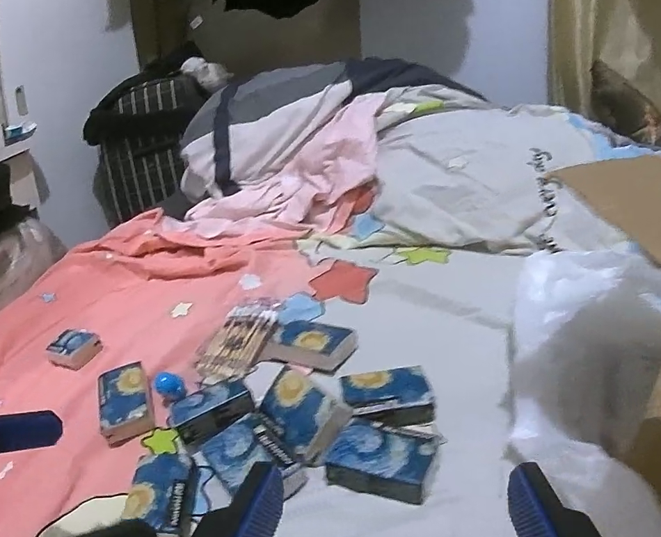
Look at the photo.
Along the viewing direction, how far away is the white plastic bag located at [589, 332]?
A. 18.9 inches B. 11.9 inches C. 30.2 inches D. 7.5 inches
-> B
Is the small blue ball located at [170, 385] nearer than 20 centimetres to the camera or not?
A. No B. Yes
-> A
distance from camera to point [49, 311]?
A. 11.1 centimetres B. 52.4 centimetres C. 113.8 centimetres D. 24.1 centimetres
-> B
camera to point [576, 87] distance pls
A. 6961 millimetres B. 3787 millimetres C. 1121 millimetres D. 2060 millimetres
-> C
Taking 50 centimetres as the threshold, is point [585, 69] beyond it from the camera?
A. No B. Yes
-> B
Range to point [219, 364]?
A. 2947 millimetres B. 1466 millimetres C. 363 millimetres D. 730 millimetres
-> C
